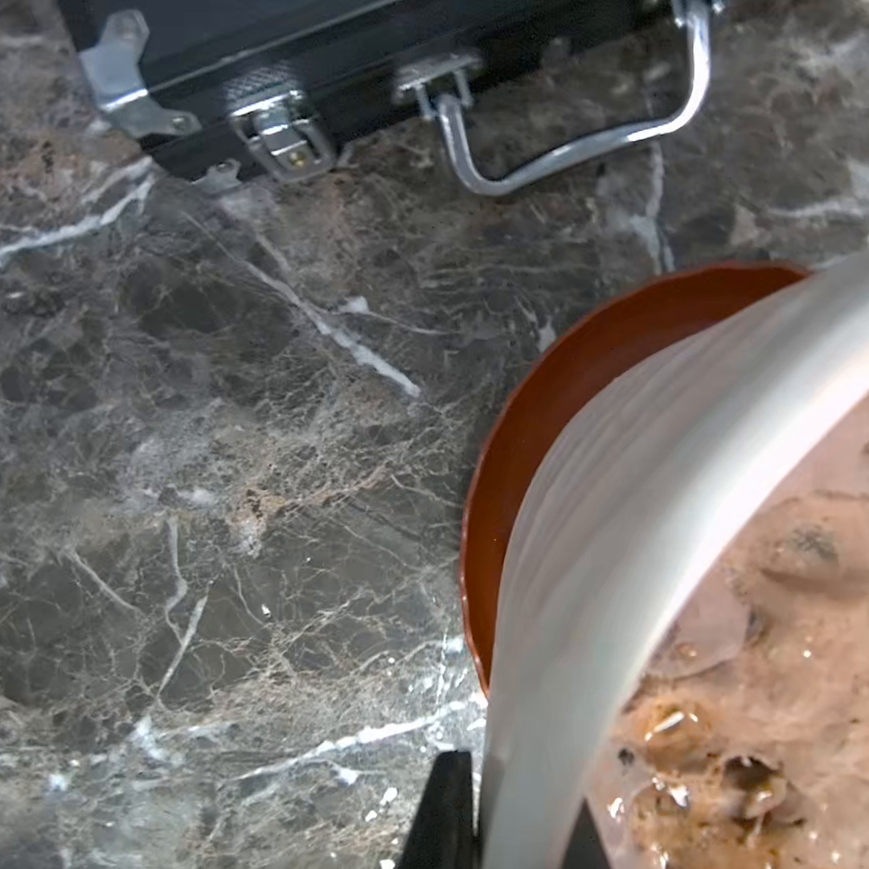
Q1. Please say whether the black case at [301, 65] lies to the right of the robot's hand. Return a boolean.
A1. False

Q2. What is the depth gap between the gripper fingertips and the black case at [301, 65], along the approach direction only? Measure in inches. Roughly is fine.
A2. The black case at [301, 65]: 5in.

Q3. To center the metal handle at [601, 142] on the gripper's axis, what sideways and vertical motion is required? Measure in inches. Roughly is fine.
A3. Move the gripper 1in to the right and 4in up.

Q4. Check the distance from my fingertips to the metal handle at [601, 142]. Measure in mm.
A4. About 209mm straight-line.

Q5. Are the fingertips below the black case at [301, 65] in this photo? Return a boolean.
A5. True.

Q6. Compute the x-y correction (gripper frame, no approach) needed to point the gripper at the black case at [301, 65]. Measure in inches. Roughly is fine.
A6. To line the gripper up with the black case at [301, 65] in its own frame, it should move 2in to the left and 5in up.

